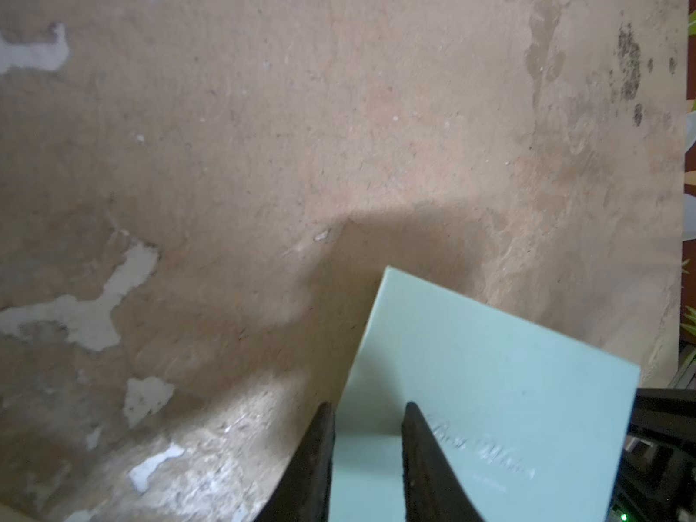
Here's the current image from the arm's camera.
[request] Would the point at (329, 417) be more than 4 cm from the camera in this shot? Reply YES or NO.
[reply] YES
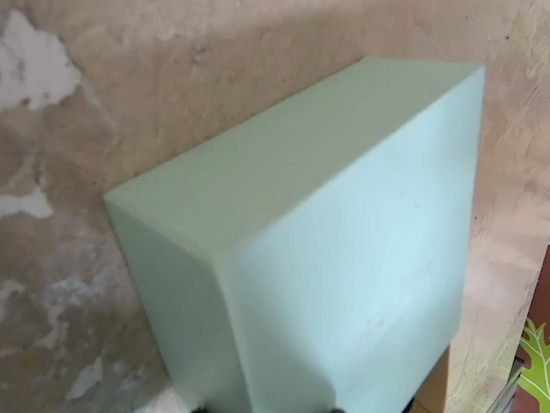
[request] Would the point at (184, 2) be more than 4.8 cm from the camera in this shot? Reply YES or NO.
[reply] YES
